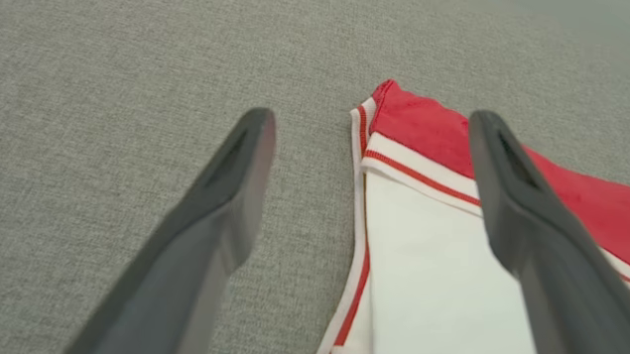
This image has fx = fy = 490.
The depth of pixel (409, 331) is 19.0 cm.
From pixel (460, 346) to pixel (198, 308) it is 14.5 cm.
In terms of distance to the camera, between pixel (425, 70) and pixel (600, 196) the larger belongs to pixel (425, 70).
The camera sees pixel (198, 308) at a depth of 7.4 cm.
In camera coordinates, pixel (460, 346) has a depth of 19.1 cm.
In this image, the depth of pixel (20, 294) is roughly 17.7 cm.
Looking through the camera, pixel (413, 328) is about 19.1 cm away.
